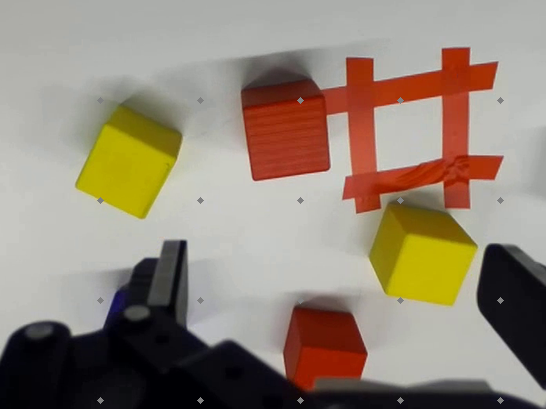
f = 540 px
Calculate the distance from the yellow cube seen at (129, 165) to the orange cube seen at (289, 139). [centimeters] approx 10.0 cm
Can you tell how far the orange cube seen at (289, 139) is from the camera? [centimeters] Approximately 32.7 cm.
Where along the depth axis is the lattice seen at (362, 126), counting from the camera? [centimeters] That's 38.2 cm.
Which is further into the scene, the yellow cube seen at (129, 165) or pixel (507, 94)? That's pixel (507, 94).
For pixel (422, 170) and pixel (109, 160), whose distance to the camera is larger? It would be pixel (422, 170).
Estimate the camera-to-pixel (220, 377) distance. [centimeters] Maybe 8.8 cm.
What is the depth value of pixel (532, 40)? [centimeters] Somewhere near 36.8 cm.
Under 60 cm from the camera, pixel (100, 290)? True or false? True.
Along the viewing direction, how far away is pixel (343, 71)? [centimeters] 36.6 cm.
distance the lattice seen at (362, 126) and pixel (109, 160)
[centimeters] It comes to 17.5 cm.
